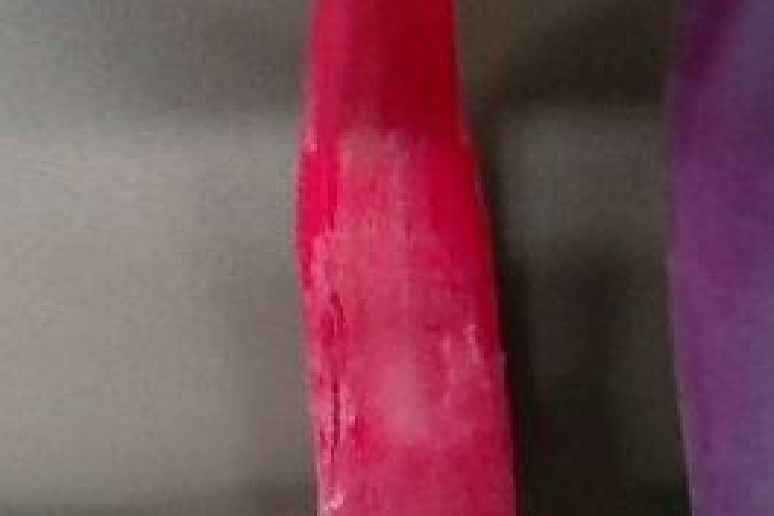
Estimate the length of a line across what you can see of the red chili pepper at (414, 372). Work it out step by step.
Real span: about 2.4 cm
Edges: (311, 381), (501, 366)
Apparent span = sqrt((501 - 311)^2 + (381 - 366)^2) = 191 px
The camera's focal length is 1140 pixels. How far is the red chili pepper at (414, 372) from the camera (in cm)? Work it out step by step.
Distance = focal length * real span / apparent span = 1140 * 2.4 / 191 = 14.3 cm
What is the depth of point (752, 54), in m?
0.107
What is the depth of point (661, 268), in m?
0.154
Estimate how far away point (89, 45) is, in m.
0.146
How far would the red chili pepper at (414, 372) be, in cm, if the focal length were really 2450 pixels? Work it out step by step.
Distance = focal length * real span / apparent span = 2450 * 2.4 / 191 = 30.8 cm
